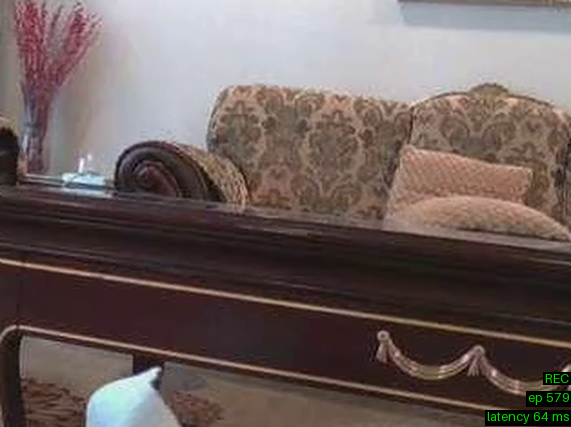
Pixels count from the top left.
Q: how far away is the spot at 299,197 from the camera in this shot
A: Approximately 8.9 ft.
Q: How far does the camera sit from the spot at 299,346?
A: Approximately 3.0 ft.
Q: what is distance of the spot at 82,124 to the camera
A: Approximately 10.5 ft.
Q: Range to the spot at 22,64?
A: Approximately 10.0 ft.
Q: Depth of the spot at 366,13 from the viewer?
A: Approximately 10.0 ft.
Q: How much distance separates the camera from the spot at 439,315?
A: Approximately 2.9 ft.
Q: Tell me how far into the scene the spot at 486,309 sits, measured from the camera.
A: Approximately 2.9 ft.
